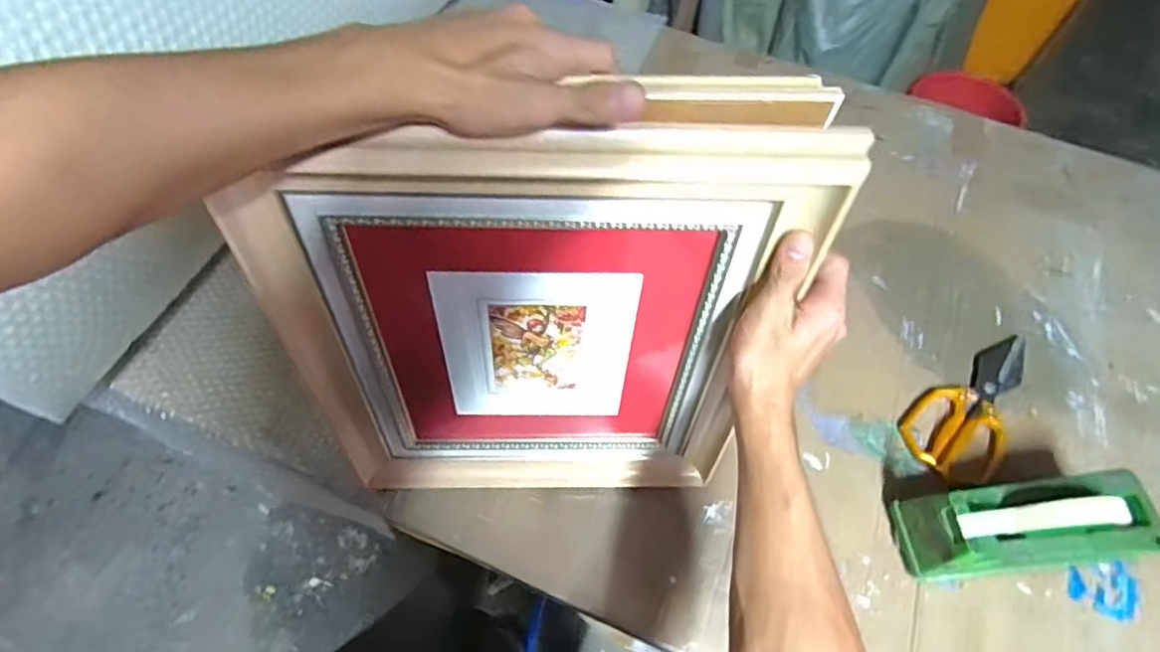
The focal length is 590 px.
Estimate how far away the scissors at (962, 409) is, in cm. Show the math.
Edge pixels: (980, 349), (980, 482)
Real span across the line of sight ≈ 15.5 cm
Span in pixels = 482 - 349 = 133 px
Depth = focal length × real span / span in pixels = 590 × 15.5 / 133 = 68.8 cm
